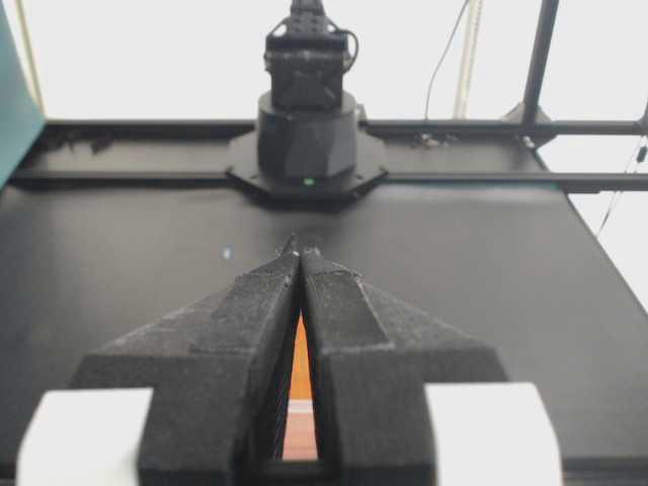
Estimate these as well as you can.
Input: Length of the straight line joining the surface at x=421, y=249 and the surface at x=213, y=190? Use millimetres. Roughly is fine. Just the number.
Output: 253
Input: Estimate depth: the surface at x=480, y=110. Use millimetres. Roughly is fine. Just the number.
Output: 1151
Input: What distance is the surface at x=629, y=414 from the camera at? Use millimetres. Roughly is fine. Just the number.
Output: 449
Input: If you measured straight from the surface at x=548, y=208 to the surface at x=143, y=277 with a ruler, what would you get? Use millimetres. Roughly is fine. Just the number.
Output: 439
